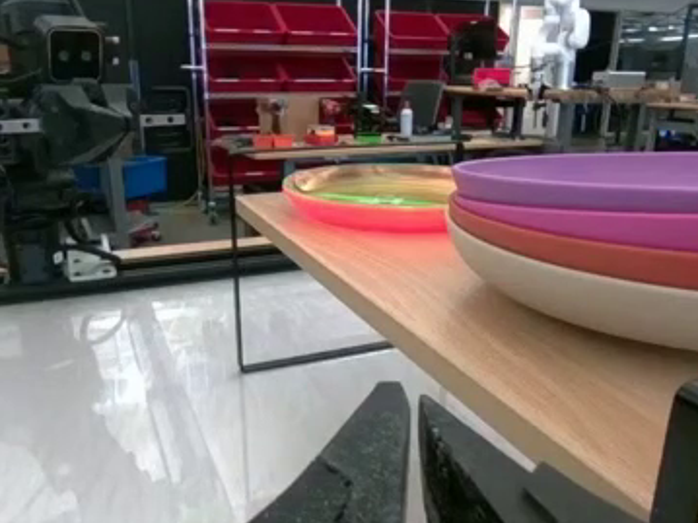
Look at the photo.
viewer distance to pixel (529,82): 356 cm
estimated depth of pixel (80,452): 40 cm
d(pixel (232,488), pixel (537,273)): 25 cm
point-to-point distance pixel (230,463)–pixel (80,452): 10 cm
